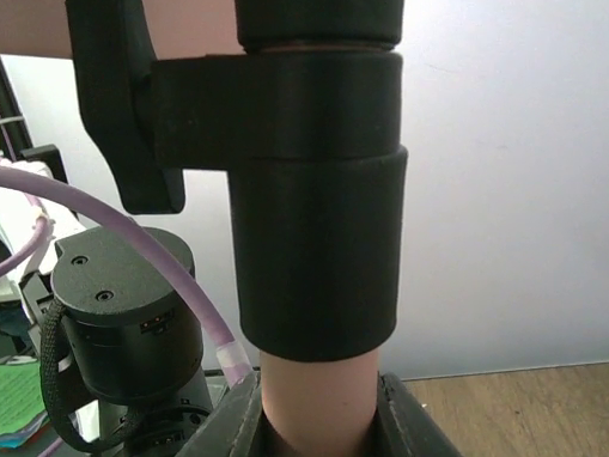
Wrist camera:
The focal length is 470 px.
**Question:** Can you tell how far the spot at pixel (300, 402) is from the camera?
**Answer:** 75 mm

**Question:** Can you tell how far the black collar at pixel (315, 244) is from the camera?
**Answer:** 66 mm

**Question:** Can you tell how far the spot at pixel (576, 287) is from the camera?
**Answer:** 652 mm

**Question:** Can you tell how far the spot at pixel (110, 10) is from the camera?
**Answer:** 91 mm

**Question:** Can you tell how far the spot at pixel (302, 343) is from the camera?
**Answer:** 71 mm

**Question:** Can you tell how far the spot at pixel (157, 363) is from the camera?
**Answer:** 196 mm

